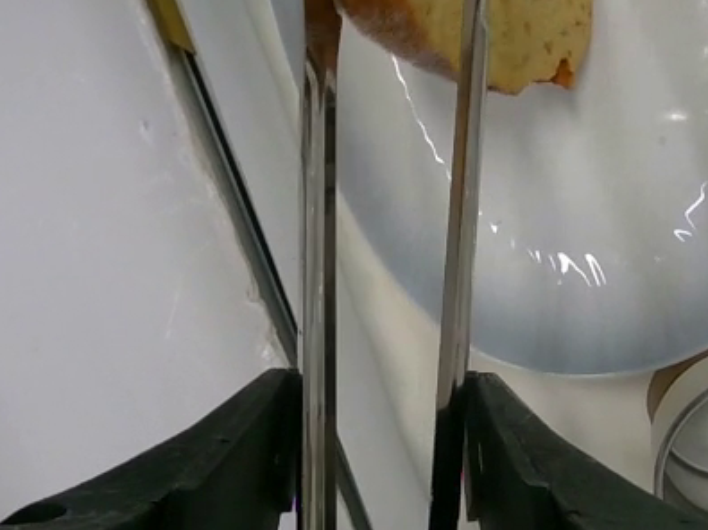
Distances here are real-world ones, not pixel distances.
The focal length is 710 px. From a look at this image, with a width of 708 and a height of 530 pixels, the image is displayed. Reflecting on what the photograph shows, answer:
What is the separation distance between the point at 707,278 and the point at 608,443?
0.269 feet

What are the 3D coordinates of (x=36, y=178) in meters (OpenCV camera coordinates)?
(-0.161, -0.044, 0.373)

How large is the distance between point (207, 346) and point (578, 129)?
20.4 cm

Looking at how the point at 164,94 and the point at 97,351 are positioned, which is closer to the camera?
the point at 164,94

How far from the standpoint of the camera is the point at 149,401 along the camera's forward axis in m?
0.375

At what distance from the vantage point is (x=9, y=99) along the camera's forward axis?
0.370m

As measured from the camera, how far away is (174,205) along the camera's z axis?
1.138ft

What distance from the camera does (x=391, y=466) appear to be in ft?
1.105

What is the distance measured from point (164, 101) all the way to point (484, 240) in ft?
0.541

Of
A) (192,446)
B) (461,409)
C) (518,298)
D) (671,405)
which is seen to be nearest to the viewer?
(192,446)

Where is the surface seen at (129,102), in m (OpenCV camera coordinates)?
(-0.106, -0.077, 0.345)

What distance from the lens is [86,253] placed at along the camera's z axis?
0.370 metres

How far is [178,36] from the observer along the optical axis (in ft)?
1.095

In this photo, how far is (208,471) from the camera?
91 mm

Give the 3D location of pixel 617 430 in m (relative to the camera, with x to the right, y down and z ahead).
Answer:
(0.110, 0.069, 0.282)

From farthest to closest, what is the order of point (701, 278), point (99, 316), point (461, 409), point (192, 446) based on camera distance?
1. point (99, 316)
2. point (701, 278)
3. point (461, 409)
4. point (192, 446)

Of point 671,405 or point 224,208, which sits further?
point 224,208

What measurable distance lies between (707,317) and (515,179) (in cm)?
9.1

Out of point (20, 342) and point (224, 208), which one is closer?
point (224, 208)

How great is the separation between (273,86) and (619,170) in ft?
0.508

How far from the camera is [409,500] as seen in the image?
1.107 ft

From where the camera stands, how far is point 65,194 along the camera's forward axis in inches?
14.50

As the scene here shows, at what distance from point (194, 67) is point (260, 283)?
0.347ft
